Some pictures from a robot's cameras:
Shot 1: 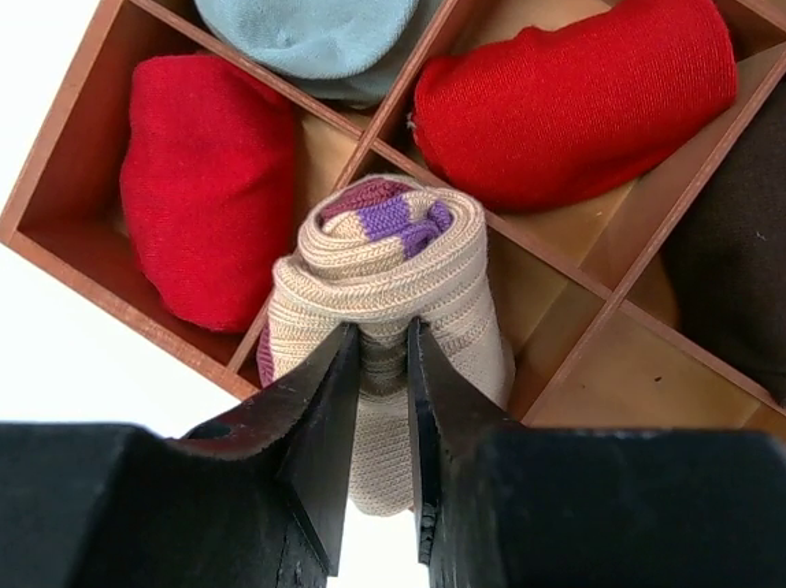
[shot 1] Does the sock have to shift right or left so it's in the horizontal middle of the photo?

Right

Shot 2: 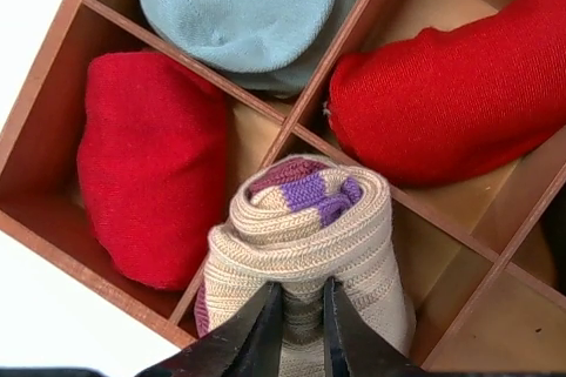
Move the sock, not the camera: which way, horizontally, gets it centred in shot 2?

Right

